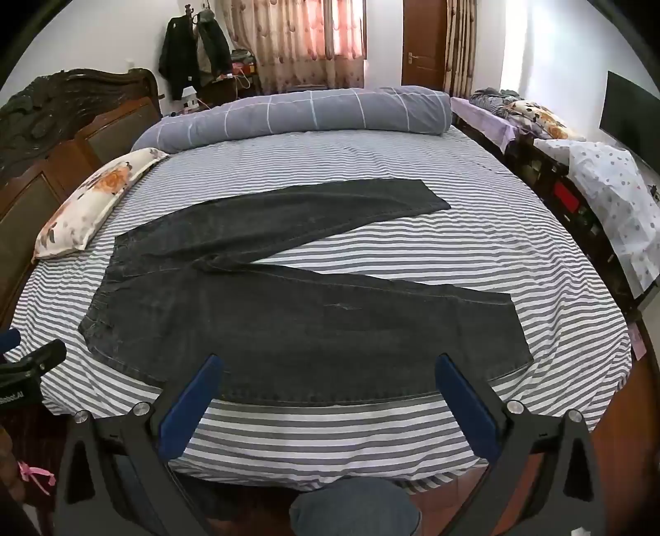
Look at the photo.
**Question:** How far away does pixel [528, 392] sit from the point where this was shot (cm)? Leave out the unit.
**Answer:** 25.6

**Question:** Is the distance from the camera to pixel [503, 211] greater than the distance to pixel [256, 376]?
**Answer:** yep

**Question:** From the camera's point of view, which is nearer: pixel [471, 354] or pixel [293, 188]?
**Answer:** pixel [471, 354]

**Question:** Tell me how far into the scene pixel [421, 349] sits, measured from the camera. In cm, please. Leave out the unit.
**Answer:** 32.3

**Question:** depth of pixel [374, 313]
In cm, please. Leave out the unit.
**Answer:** 36.2

